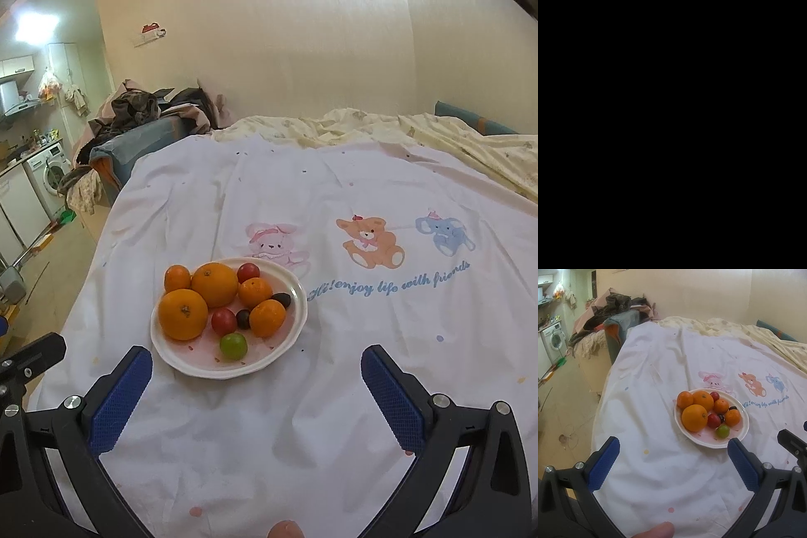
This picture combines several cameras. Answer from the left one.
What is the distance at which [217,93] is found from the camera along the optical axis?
117.7 centimetres

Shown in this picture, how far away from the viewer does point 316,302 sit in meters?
0.316

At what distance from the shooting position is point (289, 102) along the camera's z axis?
137.1 centimetres

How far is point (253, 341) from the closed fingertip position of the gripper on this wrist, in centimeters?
17.5

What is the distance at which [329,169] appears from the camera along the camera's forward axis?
619 millimetres

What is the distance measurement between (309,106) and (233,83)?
1.645 ft

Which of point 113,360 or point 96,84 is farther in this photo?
point 96,84

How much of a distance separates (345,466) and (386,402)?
0.461ft

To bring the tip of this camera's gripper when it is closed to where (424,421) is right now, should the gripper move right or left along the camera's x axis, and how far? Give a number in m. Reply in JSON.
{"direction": "right", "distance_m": 0.053}

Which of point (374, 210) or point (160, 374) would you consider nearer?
point (160, 374)

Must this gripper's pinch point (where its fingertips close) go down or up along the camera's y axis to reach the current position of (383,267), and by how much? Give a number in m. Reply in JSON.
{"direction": "up", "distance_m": 0.043}

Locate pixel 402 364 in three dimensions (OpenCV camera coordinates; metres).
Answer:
(0.150, 0.103, 0.240)

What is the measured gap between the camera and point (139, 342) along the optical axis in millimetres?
286

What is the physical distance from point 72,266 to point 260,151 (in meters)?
1.442

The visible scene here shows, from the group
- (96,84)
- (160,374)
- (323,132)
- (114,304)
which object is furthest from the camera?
(96,84)

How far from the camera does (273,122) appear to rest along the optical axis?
0.934m

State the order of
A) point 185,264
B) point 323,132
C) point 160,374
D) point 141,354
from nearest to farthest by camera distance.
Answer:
1. point 141,354
2. point 160,374
3. point 185,264
4. point 323,132

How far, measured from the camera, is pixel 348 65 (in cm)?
119.2

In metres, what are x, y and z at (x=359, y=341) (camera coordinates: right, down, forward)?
(0.102, 0.080, 0.265)

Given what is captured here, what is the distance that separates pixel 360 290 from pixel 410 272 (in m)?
0.093

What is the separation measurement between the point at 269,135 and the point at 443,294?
31.79 inches

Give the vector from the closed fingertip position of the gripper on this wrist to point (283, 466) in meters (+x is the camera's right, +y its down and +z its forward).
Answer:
(0.020, 0.130, 0.045)

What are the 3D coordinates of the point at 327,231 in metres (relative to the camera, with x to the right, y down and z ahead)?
(0.099, -0.062, 0.419)

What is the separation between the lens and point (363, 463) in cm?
16.2

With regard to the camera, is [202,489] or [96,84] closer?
[202,489]

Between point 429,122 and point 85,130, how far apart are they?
1.467 metres

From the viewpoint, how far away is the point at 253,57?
46.08 inches
